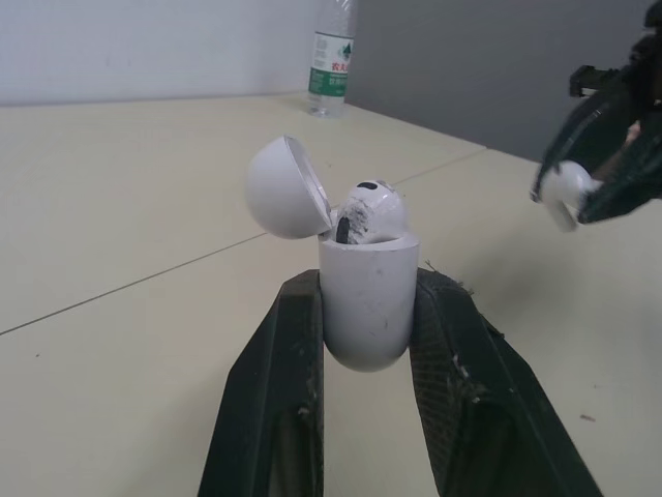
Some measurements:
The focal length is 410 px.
The distance between the lens and the smooth white earbud case at [367, 322] is 7.7 cm.
The seated earbud at [373, 208] sits 7.7 cm from the camera.
In this image, the depth of the spot at pixel [296, 195] is roughly 7.7 cm.
Between the spot at pixel [607, 104] and the spot at pixel [547, 295], the one closer to the camera is the spot at pixel [607, 104].
The camera is separated from the spot at pixel [398, 246] by 7.5 cm.
The depth at the spot at pixel [543, 172] is 14.8 cm.
